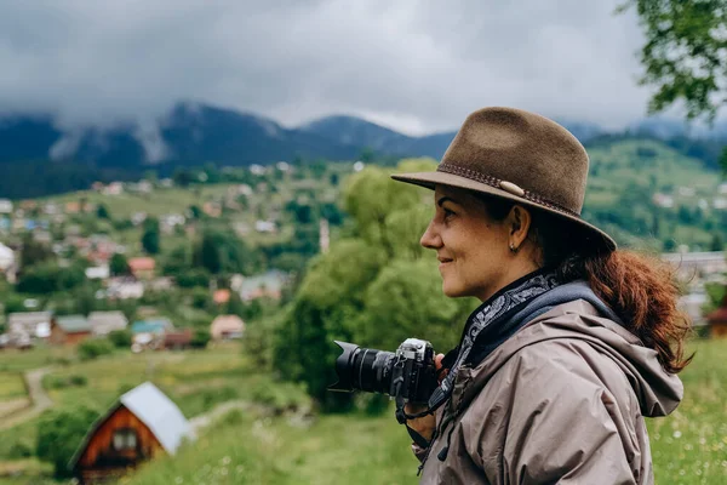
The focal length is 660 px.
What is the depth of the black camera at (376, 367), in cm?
203.5
